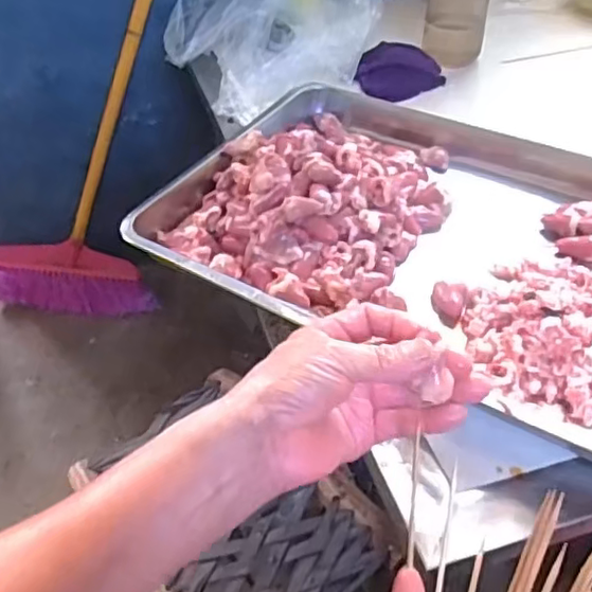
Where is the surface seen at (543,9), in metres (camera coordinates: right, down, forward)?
(0.353, -0.409, 0.926)

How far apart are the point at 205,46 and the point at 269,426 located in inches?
24.17

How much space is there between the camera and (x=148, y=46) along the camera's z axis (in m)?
0.984

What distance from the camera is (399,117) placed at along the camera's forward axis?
71.6cm

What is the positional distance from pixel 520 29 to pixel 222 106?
17.28 inches

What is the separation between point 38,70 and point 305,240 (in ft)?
2.309

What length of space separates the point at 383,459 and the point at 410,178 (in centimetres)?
28.5

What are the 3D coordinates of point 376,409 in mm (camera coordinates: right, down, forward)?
(47, 67, 388)

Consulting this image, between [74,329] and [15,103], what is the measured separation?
1.318ft

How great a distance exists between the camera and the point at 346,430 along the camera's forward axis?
376 mm

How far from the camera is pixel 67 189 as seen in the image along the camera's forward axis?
1.117 m

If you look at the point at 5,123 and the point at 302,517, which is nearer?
the point at 302,517

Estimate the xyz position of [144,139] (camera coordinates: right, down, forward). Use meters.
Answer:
(-0.260, -0.269, 1.100)

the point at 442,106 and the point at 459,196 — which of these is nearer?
the point at 459,196

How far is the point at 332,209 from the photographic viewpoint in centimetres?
51.9

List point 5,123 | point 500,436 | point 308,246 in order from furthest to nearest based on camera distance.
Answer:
point 5,123
point 308,246
point 500,436

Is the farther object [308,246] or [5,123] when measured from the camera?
[5,123]

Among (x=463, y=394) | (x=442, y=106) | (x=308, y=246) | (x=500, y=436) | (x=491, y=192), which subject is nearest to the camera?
(x=463, y=394)

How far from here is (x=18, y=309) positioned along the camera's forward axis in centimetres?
120.0

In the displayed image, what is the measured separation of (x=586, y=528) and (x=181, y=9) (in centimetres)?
75.3

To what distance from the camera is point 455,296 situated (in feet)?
1.683

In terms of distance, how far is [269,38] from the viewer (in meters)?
0.812

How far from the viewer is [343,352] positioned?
35.6cm
